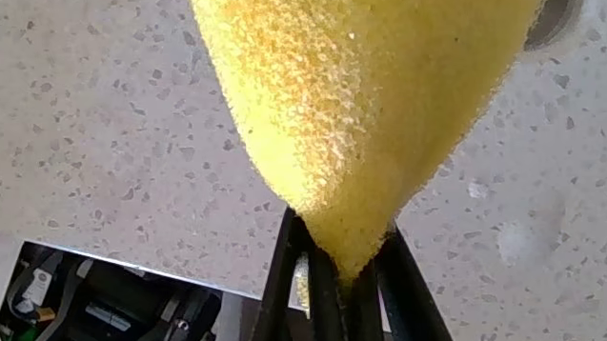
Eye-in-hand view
the surface at [98, 339] distance to camera - 34.8 inches.
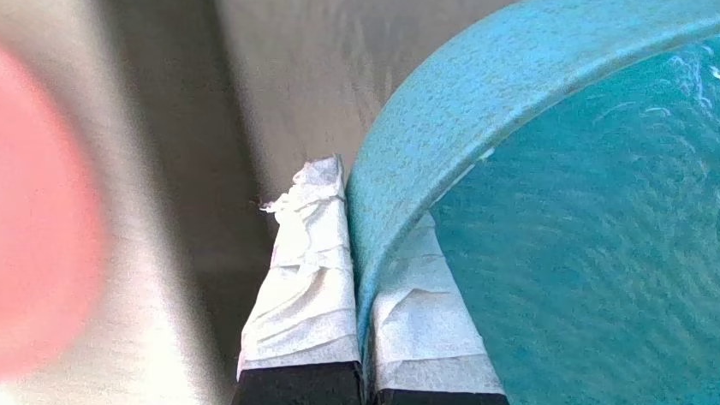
the surface at [86, 368] distance to camera - 11.7 inches.
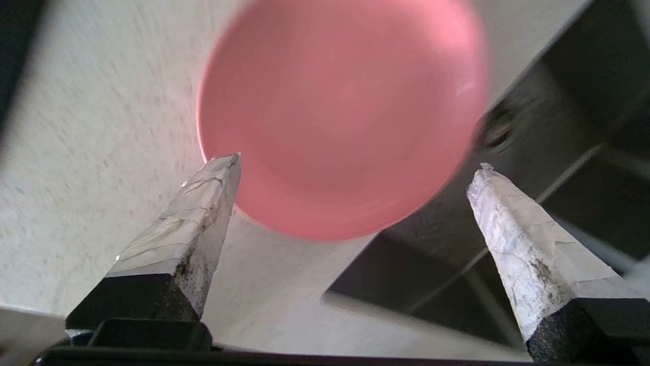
the surface at [186, 154] distance to camera - 9.6 inches.
